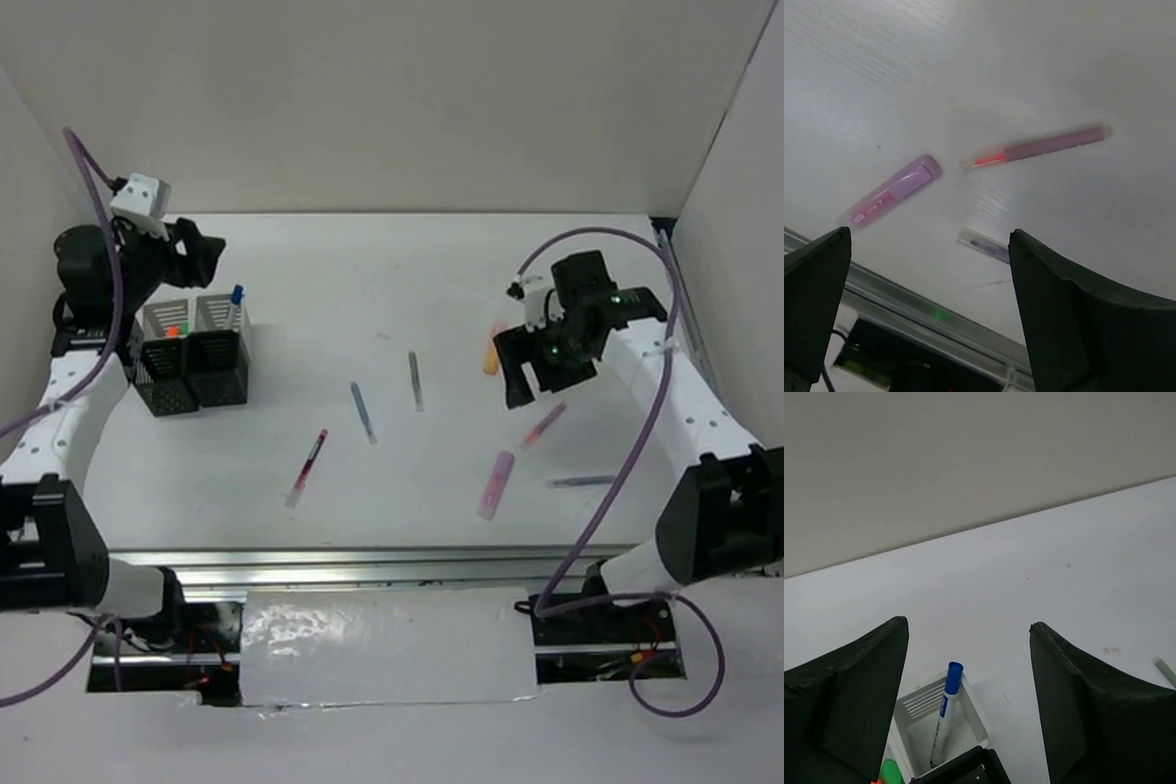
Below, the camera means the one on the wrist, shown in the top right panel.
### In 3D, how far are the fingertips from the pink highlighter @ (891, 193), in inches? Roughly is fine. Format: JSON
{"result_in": 6}

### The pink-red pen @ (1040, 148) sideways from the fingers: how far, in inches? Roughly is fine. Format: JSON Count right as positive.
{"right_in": 3}

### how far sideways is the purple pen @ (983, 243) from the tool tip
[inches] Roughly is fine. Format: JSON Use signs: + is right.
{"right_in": 2}

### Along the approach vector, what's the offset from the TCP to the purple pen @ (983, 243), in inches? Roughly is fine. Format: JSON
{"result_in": 3}

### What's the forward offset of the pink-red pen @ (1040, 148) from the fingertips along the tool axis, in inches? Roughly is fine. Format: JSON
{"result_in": 4}

